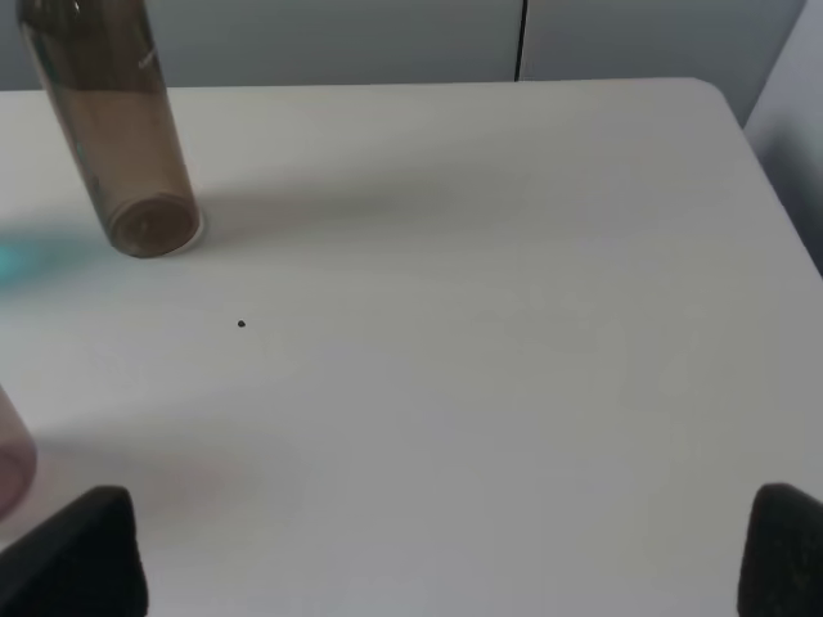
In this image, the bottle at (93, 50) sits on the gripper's left.
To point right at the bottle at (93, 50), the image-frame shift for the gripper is up.
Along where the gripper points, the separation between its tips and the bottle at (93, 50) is 33 cm.
